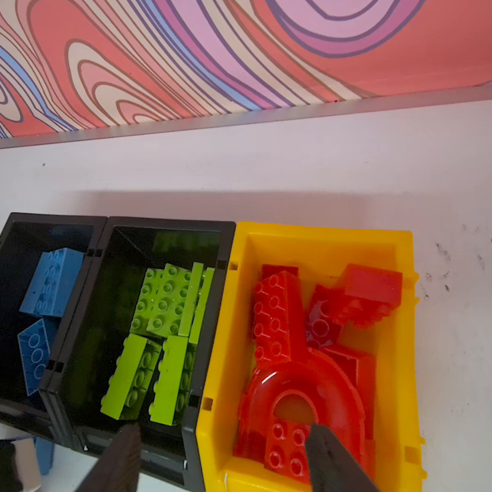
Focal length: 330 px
Question: How far is it, along the gripper's heading, from the fingertips to the yellow container at (242, 483), in m? Reply in plain English.
Answer: Only counting the approach direction, the yellow container at (242, 483) is forward of the fingertip plane by 0.066m.

Question: Give me the in-plane correction for aiming the gripper at the yellow container at (242, 483). (Unit: m) Reply in plain English.
Answer: To aim the arm at the yellow container at (242, 483), jog it 0.017m right and 0.131m down.

Question: How far ahead, along the approach direction, is the blue lego at (59, 264) from the gripper fingers, in m? Reply in plain English.
Answer: The gripper's remaining advance to be level with the blue lego at (59, 264) is 0.238m.

Question: Tell me the sideways offset of the blue lego at (59, 264) relative to the end effector. (Unit: m) Reply in plain English.
Answer: The left/right gap between the gripper fingers and the blue lego at (59, 264) measures 0.160m left.

